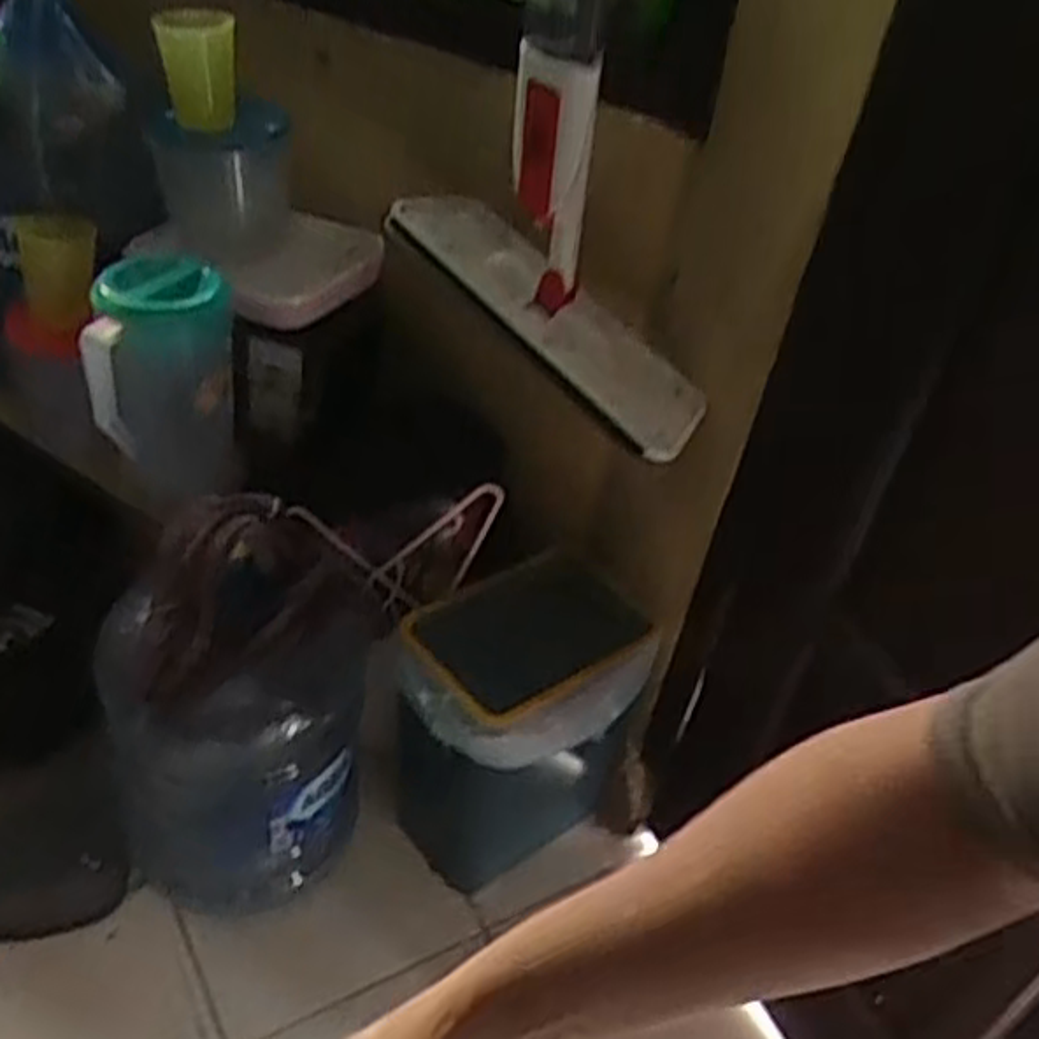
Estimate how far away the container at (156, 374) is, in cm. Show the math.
Edges: (169, 253), (169, 495)
Actual span: about 24.3 cm
Apparent span = 495 - 253 = 242 px
Focal length: about 1030 px
Depth = focal length * actual span / apparent span = 1030 * 24.3 / 242 = 103.4 cm
